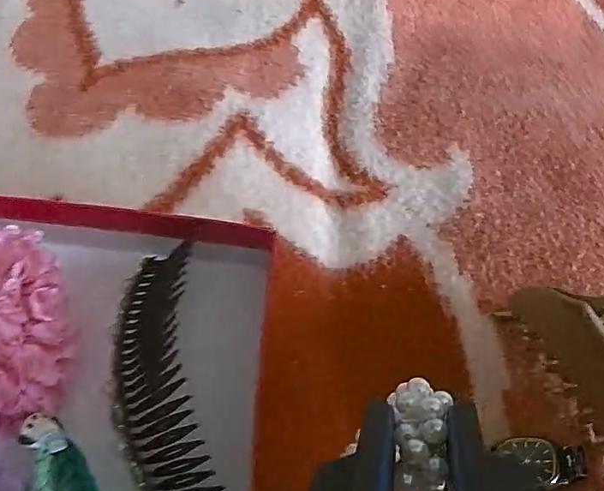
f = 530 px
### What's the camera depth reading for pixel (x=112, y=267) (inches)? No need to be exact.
10 inches.

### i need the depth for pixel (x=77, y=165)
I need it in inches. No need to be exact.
12 inches.

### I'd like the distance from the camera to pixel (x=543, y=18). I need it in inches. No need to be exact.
17 inches.

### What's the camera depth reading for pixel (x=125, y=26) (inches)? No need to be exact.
14 inches.

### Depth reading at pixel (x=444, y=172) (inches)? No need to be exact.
13 inches.

